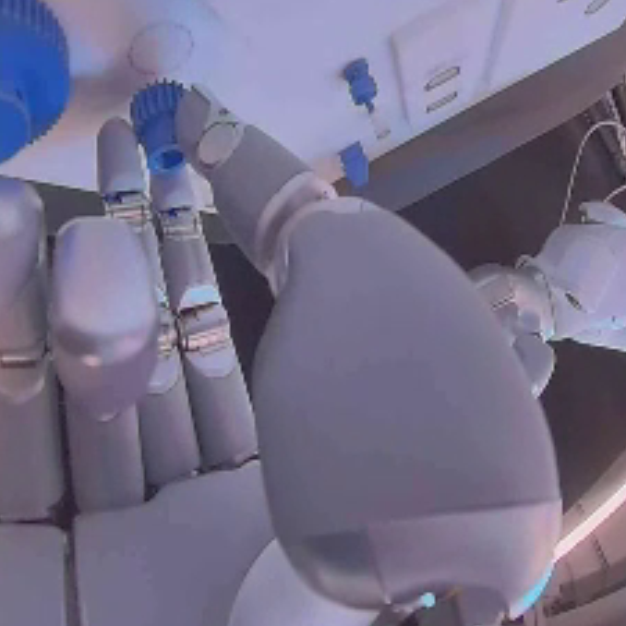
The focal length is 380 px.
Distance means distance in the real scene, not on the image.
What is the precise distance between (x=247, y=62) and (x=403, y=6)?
2.77 inches

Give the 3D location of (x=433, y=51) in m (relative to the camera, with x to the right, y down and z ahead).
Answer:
(0.065, -0.105, 0.168)

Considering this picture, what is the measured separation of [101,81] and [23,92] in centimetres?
3.8

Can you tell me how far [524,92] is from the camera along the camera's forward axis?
0.315 m

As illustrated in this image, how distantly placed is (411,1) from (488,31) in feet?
0.260

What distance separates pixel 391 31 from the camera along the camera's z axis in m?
0.152

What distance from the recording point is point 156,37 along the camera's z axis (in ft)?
0.330

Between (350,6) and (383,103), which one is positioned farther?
(383,103)

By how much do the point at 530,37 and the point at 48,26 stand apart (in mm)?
257

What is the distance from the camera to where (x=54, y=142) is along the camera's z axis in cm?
12.2

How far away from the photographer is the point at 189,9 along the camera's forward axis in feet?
0.318

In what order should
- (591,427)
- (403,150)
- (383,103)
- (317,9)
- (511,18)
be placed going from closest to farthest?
(317,9) < (511,18) < (383,103) < (403,150) < (591,427)

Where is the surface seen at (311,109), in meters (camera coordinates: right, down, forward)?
(0.001, -0.090, 0.194)

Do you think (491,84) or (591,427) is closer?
(491,84)

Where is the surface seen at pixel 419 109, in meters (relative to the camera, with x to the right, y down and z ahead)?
(0.075, -0.108, 0.234)

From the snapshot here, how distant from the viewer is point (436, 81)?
0.659 ft

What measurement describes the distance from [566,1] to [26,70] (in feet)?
0.848

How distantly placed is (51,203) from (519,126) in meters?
0.536

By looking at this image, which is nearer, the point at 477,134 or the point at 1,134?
the point at 1,134

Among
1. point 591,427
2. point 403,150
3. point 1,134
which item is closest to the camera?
point 1,134

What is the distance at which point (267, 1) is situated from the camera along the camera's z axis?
9.9 cm

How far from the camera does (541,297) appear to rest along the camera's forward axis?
1.025ft

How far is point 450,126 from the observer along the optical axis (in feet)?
1.079
